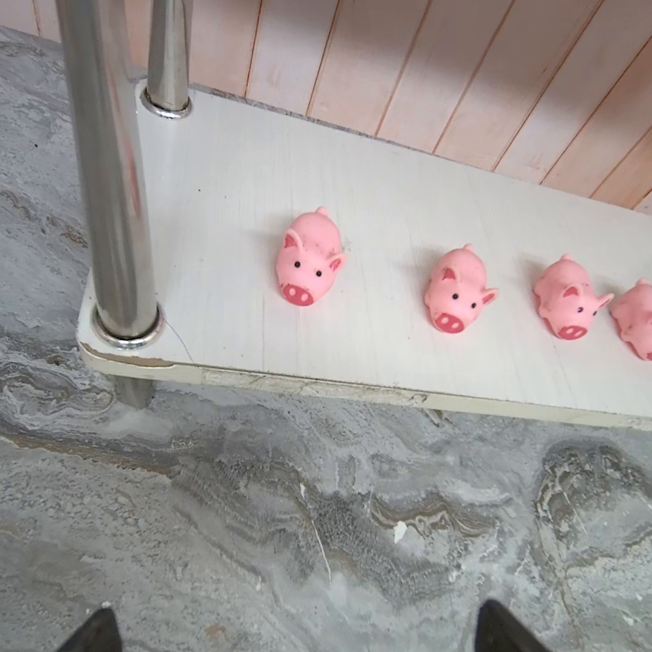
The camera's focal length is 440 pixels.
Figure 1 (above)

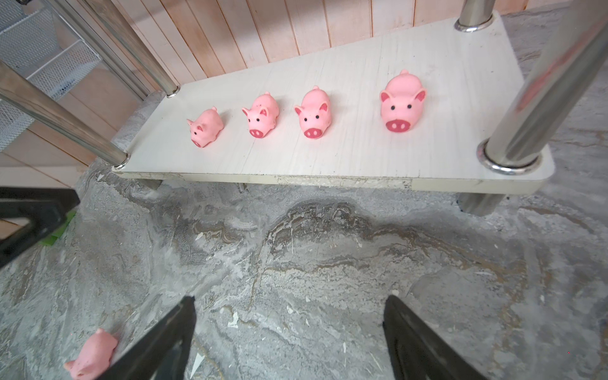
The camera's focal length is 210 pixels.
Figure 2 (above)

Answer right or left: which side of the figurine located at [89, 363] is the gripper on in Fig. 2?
right

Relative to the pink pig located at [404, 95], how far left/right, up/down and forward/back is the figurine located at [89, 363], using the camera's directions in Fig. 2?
left by 306 mm, down by 245 mm, forward by 58 mm

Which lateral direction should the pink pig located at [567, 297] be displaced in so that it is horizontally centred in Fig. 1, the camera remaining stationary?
left

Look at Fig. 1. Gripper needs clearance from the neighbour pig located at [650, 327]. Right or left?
left

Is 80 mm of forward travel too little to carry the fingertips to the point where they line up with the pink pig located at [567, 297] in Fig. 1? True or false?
true

